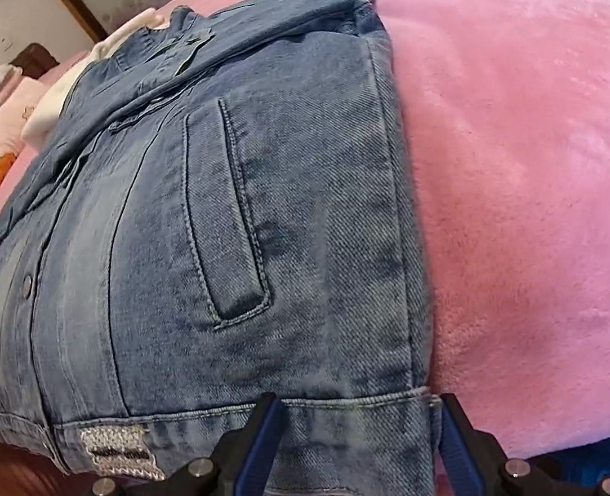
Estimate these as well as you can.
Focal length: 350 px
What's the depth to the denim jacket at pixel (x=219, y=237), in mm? 134 millimeters
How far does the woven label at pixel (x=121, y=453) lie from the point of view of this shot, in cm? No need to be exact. 14 centimeters
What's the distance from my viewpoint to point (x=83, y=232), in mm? 194 millimeters
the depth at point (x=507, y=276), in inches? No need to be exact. 4 inches
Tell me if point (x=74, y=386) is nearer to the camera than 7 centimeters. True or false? false
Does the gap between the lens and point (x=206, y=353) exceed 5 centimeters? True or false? true
